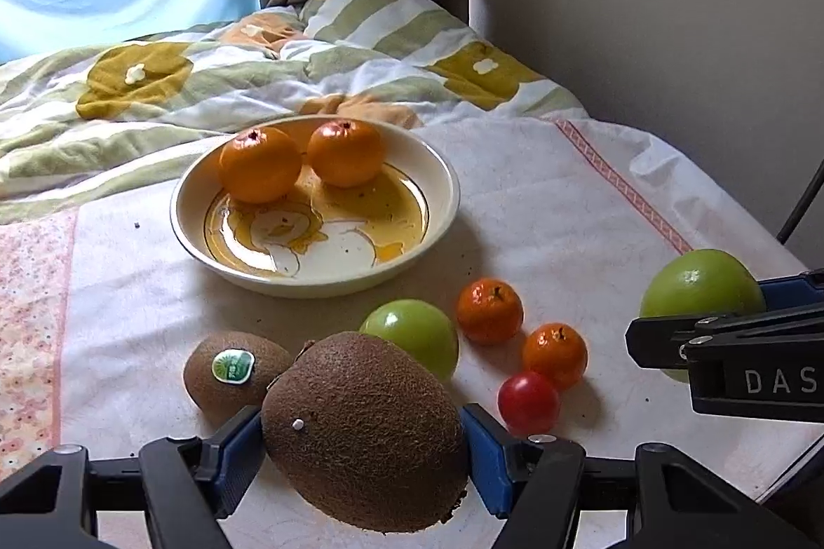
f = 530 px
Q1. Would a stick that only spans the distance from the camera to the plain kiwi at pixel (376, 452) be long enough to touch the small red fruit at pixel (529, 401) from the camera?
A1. No

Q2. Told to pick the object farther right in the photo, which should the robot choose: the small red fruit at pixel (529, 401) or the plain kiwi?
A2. The small red fruit

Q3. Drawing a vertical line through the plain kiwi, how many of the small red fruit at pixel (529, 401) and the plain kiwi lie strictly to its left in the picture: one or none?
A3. None

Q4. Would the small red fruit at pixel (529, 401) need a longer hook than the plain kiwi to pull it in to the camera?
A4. Yes

